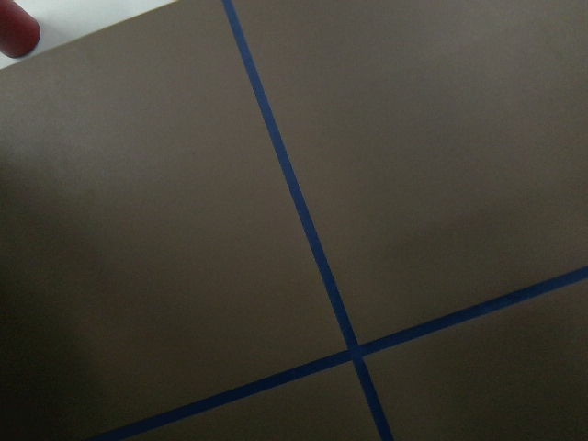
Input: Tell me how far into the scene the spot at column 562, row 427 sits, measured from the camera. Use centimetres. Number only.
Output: 35.9
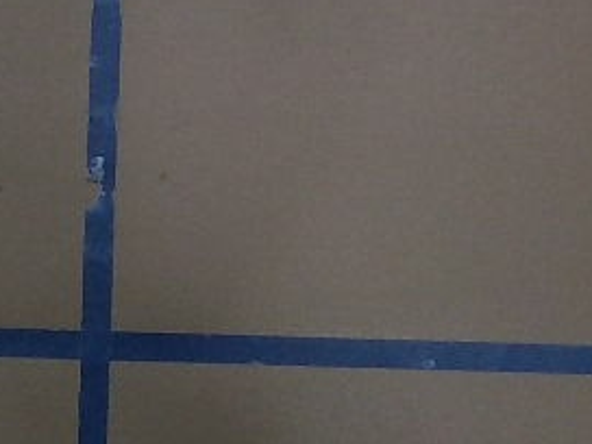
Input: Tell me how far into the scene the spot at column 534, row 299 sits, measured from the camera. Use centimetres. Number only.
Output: 34.8
